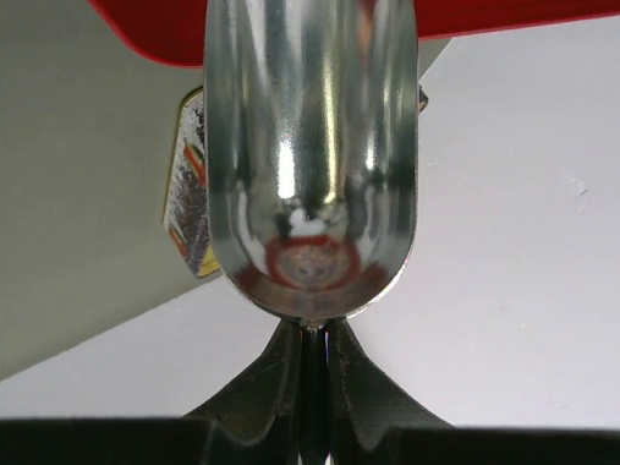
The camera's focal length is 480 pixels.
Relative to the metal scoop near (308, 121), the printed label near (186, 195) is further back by 20.6 centimetres.
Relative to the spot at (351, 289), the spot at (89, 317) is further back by 36.3 centimetres.
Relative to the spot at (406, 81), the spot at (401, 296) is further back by 46.3 centimetres.
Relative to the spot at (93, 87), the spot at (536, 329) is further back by 23.3 centimetres.
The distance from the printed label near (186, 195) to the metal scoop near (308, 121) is 22.3 centimetres.
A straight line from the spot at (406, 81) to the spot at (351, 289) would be 5.8 centimetres long.
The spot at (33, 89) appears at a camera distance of 21.2 centimetres.
